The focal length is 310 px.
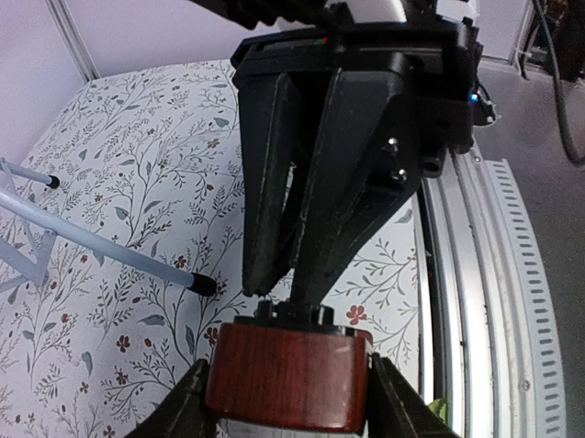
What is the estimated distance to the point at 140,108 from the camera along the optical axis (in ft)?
1.629

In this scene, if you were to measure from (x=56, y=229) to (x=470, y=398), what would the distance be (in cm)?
35.9

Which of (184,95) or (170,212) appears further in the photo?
(184,95)

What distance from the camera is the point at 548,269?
263 mm

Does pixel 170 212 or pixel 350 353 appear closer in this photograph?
pixel 350 353

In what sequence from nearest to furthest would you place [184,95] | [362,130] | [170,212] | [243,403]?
[243,403], [362,130], [170,212], [184,95]

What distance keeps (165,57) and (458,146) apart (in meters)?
0.706

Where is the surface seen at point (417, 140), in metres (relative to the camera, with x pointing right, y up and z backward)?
(0.051, 0.032, -0.118)

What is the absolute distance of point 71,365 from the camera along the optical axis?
250mm

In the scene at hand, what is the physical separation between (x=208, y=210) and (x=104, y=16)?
58.9cm

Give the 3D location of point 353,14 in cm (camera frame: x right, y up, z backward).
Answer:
(2.3, 7.5, -9.7)

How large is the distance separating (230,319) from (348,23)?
252 mm

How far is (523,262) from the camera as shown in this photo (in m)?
0.272

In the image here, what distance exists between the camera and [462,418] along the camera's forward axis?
0.201m

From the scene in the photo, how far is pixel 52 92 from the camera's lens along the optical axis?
1.757ft

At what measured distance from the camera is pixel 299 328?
0.240 feet

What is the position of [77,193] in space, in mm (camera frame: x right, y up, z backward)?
(-321, 38, -392)

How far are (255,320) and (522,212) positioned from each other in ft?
1.200

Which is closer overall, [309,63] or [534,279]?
[309,63]

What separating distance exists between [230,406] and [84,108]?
69.7 centimetres

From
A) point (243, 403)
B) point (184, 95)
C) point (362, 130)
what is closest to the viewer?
point (243, 403)

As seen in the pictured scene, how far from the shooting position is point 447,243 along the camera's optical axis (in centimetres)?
29.7

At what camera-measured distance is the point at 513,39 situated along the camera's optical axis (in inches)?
18.81
